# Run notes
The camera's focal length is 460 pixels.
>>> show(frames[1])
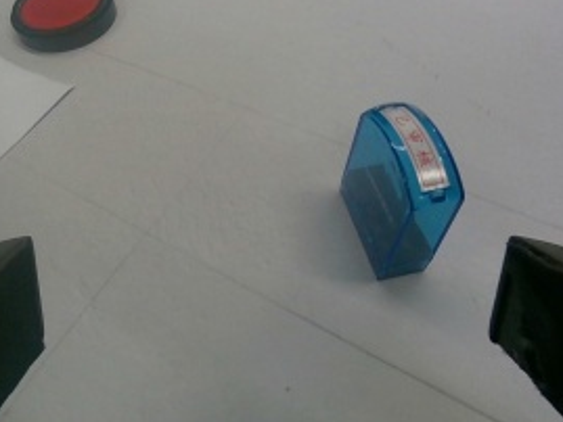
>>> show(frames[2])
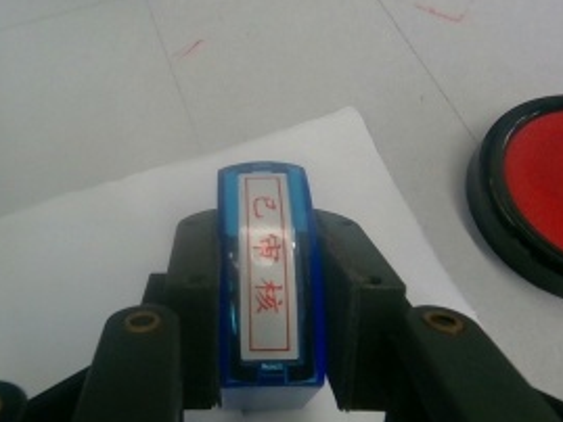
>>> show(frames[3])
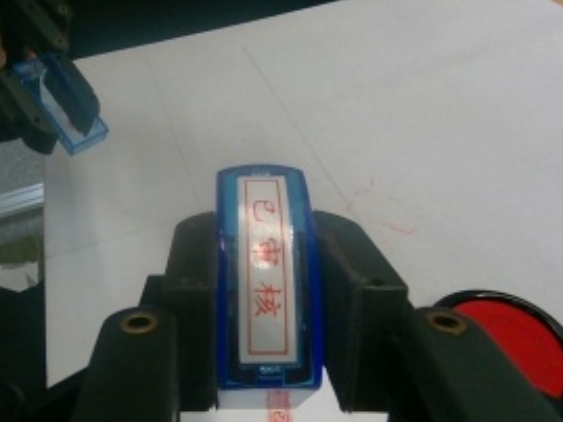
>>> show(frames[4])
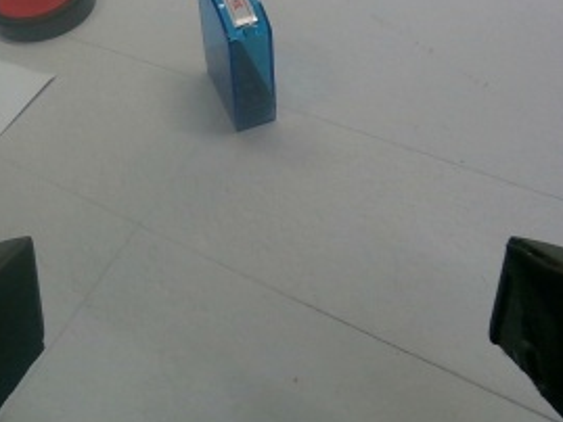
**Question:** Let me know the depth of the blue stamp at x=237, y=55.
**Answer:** 19.2 centimetres

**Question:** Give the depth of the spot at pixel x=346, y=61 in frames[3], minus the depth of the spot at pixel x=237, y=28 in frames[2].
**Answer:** 23.3 centimetres

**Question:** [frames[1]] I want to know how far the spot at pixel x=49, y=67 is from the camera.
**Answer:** 27.3 centimetres

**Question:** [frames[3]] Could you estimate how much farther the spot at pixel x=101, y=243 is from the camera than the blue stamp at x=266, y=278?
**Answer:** 20.2 centimetres

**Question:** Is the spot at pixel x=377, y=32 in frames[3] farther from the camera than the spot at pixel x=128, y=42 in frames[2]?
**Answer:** yes

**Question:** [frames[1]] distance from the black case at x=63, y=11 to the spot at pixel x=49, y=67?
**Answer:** 4.2 centimetres

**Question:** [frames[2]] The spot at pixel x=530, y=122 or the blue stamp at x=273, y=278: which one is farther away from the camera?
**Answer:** the spot at pixel x=530, y=122

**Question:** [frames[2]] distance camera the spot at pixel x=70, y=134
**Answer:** 16.1 centimetres

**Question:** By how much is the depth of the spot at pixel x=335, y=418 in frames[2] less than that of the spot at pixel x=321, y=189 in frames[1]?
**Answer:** 10.0 centimetres

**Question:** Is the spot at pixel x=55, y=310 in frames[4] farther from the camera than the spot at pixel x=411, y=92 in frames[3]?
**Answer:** no

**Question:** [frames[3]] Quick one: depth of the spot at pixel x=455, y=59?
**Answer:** 41.7 centimetres

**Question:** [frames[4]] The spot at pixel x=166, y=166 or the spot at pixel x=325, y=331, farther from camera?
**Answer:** the spot at pixel x=166, y=166

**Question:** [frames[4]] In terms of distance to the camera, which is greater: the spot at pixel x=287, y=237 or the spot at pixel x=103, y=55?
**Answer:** the spot at pixel x=103, y=55

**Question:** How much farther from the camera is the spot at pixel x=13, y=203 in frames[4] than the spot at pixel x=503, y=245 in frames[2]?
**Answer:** 6.0 centimetres

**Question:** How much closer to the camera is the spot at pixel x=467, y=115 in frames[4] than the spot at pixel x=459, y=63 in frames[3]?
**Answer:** 17.9 centimetres

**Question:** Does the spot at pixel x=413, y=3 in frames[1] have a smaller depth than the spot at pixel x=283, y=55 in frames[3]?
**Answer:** yes

